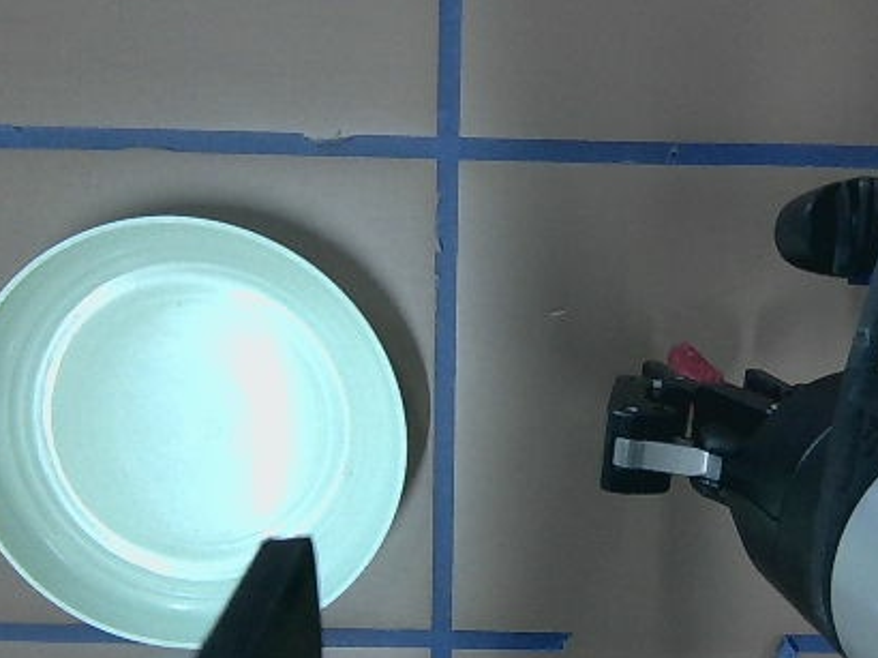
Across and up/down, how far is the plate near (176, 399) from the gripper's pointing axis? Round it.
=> It's 0.18 meters to the left and 0.06 meters down in the gripper's frame.
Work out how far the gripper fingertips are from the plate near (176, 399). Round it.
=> I'd put it at 0.34 meters.
